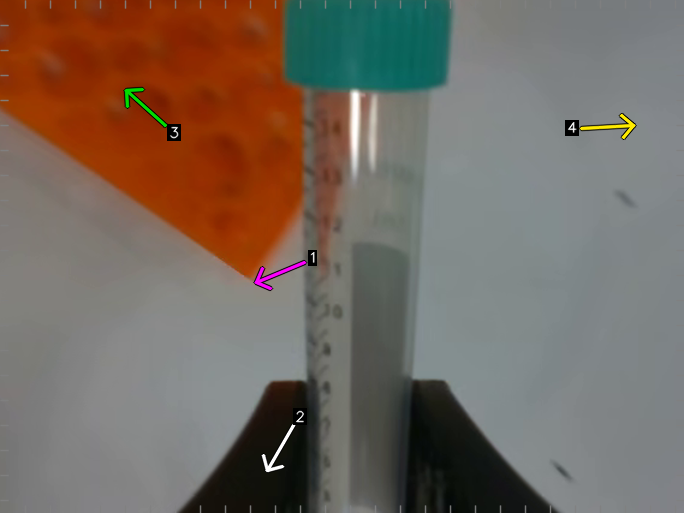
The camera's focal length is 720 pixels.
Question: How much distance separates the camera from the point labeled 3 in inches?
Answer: About 11.9in

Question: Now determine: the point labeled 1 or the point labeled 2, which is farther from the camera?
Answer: The point labeled 1

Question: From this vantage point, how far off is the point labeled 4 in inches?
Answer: About 14.0in

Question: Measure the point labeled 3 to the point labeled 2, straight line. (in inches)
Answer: About 9.8in

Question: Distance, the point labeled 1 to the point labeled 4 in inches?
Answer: About 7.7in

